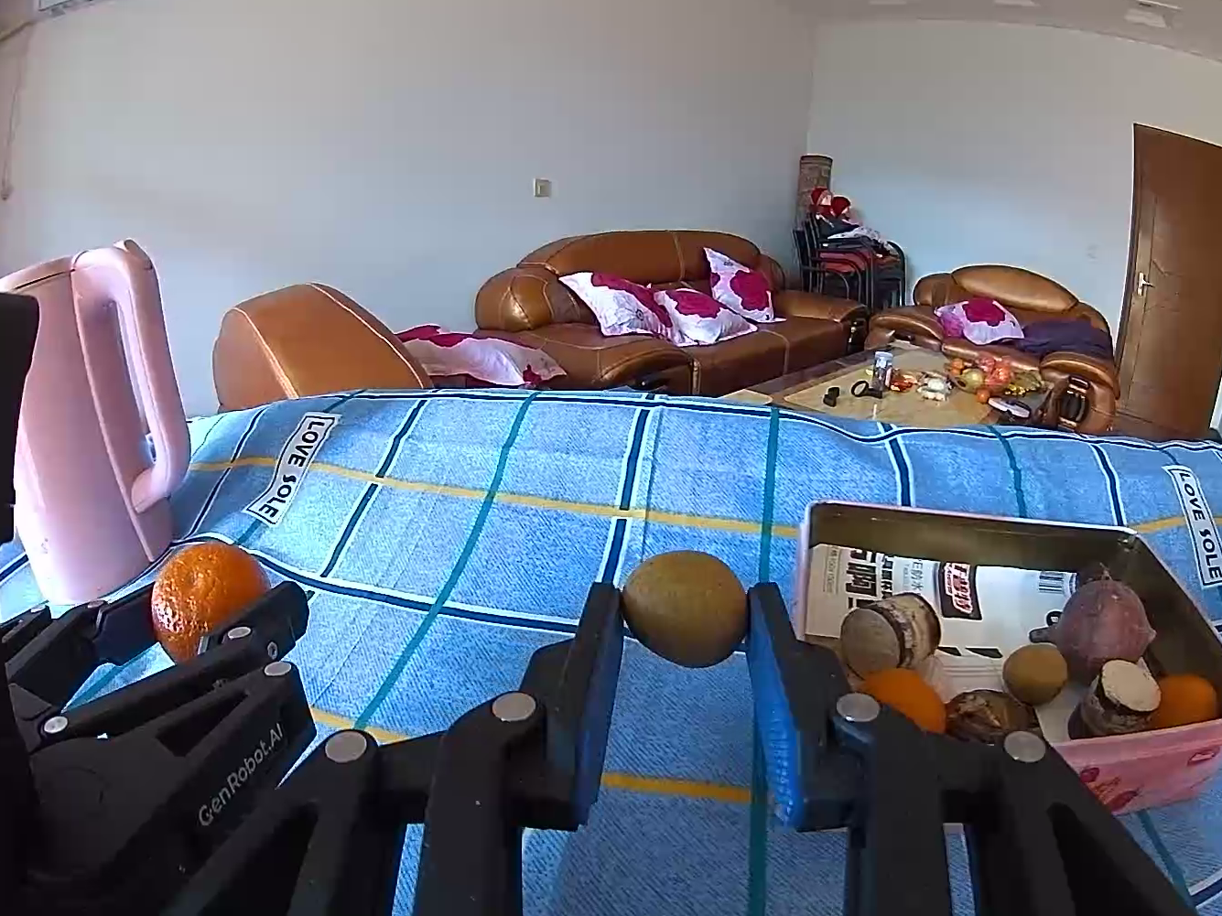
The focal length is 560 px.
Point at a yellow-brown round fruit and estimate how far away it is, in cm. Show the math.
Position in the image: (684, 601)
Edge pixels: (685, 551), (685, 665)
Size in pixels = 665 - 551 = 114 px
True size ~ 2.4 cm
Distance = focal length * true size / size in pixels = 560 * 2.4 / 114 = 11.8 cm
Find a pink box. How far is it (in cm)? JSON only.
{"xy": [1065, 548], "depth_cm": 25.5}
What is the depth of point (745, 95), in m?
3.393
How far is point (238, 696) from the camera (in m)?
0.082
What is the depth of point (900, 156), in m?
3.658
